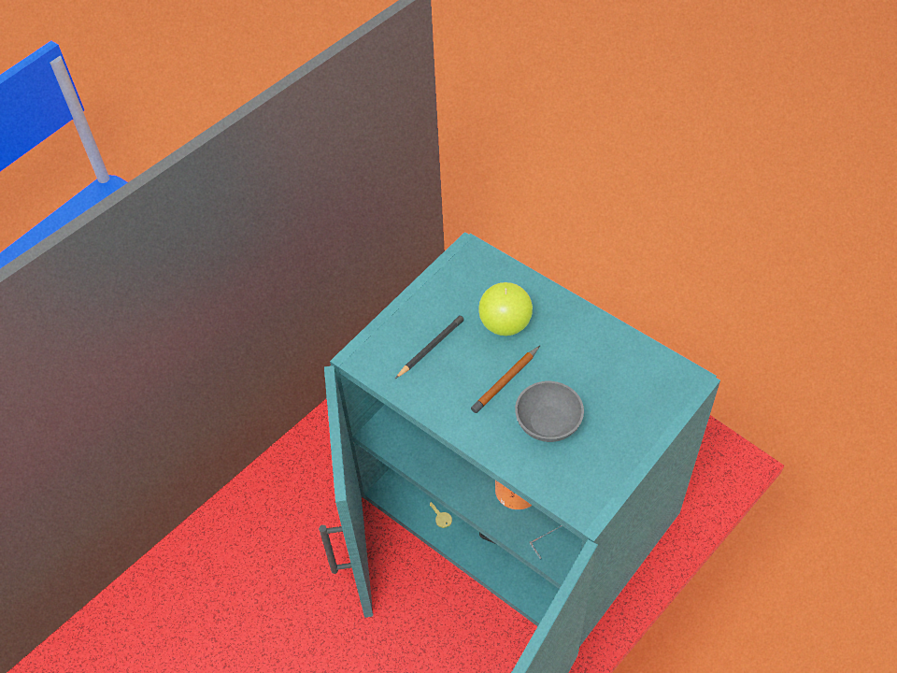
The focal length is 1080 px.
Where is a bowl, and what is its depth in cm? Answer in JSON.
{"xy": [548, 410], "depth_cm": 143.1}
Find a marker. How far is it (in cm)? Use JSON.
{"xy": [504, 380], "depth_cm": 145.3}
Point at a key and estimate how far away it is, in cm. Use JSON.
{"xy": [442, 518], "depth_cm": 175.6}
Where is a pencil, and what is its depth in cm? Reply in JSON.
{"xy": [431, 345], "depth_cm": 149.4}
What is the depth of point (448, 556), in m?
1.720
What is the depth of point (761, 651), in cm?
231.6
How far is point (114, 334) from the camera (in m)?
1.596
